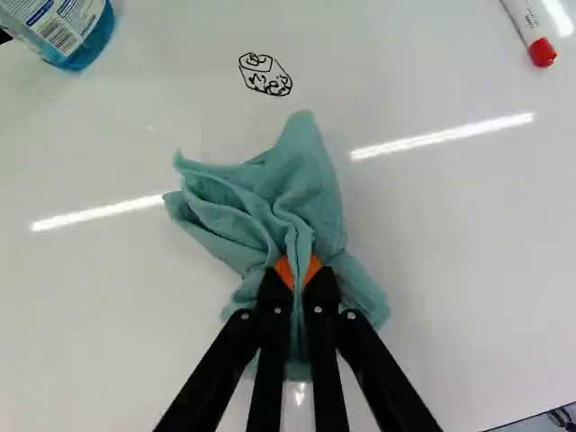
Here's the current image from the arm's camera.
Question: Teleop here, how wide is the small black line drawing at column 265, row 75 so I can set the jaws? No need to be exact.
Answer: 66 mm

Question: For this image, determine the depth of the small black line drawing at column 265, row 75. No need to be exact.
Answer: 250 mm

